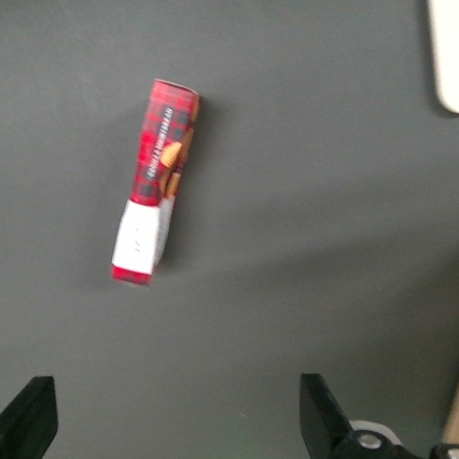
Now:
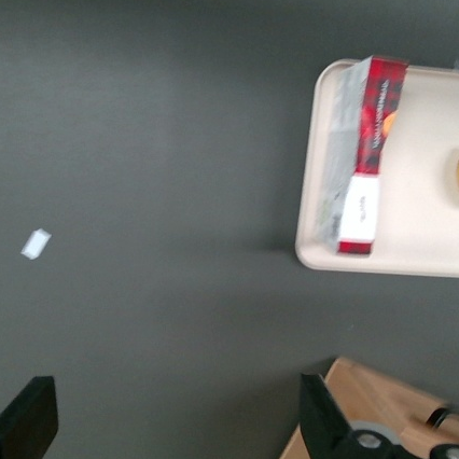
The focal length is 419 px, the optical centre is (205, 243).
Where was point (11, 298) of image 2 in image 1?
hidden
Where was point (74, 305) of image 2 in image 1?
[213, 236]
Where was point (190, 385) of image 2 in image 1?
[354, 287]
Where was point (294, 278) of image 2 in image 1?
[442, 134]
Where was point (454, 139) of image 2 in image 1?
out of view
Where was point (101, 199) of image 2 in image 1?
[210, 114]
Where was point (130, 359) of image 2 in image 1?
[285, 276]
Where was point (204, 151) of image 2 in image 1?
[304, 21]
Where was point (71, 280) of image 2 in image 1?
[202, 211]
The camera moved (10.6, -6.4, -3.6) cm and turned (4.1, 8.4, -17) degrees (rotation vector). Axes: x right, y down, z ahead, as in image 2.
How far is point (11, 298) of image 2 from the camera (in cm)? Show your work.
In image 1: hidden, so can't triangulate
Estimated depth ~ 56.0 cm
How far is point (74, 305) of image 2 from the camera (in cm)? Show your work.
In image 1: (213, 236)
Lens distortion: small
Without the rotation = (213, 236) rotated by (-4.1, -8.4, 17) degrees = (149, 259)
Disparity in x = 149 - 74 = 75 px
Pixels from centre = 149 - 205 = -56 px
Depth = (focal length * move right - pixels from centre * move ahead) / disparity = (419 * 10.6 - (-56) * (-3.6)) / 75 = (4441.4 - 201.6) / 75 = 4239.8 / 75 = 56.5 cm
